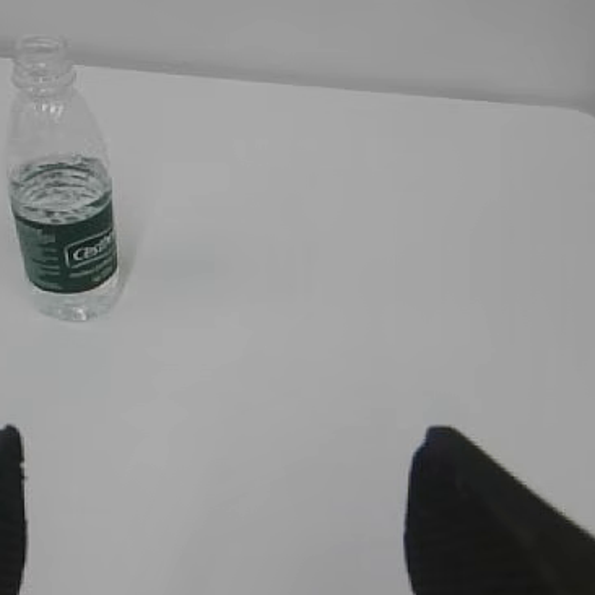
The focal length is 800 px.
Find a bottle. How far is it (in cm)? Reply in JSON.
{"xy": [60, 191], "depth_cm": 45.0}
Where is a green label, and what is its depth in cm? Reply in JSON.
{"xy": [72, 256], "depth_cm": 47.2}
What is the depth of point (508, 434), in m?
0.452
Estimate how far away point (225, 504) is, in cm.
41.9
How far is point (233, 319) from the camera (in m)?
0.517
